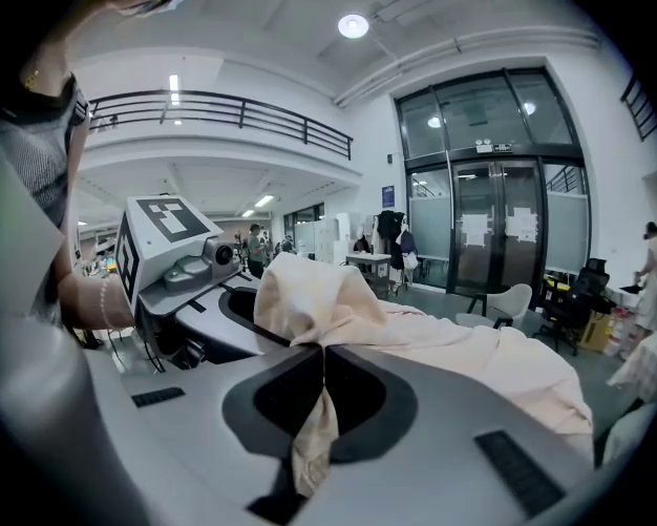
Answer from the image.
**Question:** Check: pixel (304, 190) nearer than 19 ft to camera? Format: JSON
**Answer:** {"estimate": true}

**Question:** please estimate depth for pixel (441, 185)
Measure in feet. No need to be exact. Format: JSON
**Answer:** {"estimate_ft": 8}

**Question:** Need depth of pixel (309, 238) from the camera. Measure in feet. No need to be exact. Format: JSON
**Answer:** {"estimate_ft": 17}

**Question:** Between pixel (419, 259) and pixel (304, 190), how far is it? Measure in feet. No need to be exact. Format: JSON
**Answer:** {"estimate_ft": 12}

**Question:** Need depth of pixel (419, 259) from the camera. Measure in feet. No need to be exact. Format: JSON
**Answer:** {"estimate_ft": 10}

